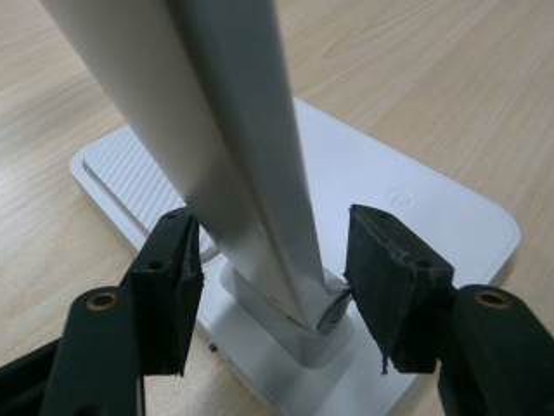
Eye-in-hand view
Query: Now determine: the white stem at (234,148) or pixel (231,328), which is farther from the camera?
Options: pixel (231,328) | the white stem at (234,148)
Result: pixel (231,328)
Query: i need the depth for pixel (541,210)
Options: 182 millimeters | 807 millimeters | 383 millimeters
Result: 182 millimeters
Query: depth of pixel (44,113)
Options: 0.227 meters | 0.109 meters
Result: 0.227 meters
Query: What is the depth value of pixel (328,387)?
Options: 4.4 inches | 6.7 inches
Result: 4.4 inches
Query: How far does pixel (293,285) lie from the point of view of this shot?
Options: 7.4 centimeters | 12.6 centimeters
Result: 7.4 centimeters
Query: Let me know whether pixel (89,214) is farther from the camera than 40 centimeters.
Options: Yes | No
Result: No
